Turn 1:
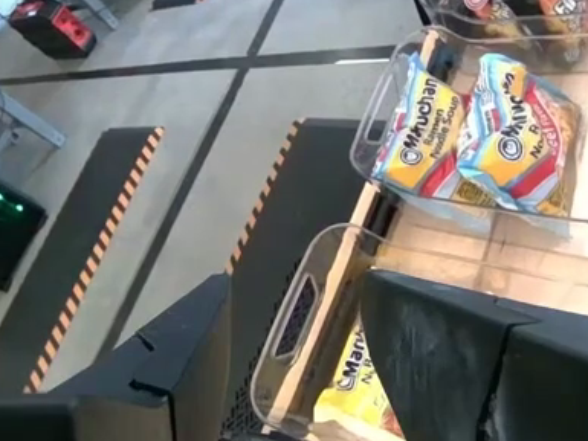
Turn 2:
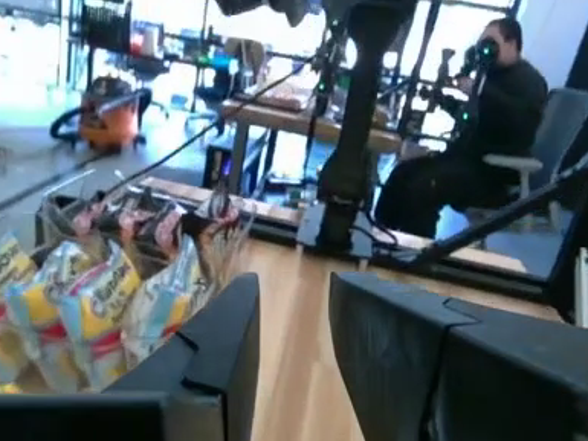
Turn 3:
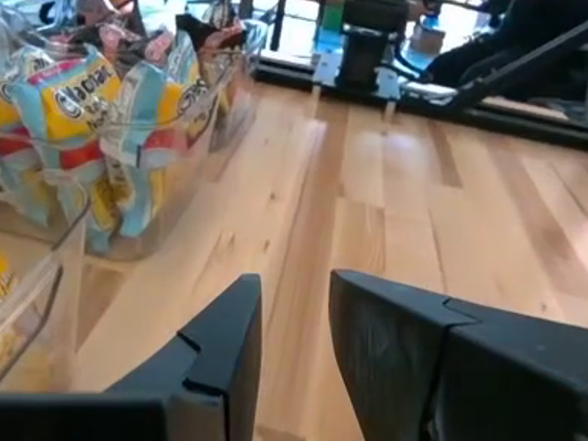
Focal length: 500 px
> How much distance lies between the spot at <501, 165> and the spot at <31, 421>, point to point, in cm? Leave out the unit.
66.5
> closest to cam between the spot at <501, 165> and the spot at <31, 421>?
spot at <31, 421>
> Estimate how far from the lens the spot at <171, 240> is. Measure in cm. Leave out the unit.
37.0
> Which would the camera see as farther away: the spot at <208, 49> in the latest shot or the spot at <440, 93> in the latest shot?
spot at <440, 93> in the latest shot
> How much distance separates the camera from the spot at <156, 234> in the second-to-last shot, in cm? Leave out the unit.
60.8
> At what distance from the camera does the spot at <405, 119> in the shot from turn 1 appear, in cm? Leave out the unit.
47.6
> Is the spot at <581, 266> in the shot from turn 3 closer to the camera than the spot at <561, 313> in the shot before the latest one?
yes
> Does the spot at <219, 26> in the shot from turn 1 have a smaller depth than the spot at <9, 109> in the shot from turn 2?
yes
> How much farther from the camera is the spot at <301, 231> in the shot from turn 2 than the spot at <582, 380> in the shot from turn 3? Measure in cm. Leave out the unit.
82.3
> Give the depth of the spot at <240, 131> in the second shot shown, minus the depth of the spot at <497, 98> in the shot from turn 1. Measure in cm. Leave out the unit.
188.7
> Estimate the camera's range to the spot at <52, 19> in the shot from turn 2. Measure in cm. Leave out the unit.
402.0
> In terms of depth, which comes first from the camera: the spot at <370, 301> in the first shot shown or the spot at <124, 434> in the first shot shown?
spot at <124, 434> in the first shot shown
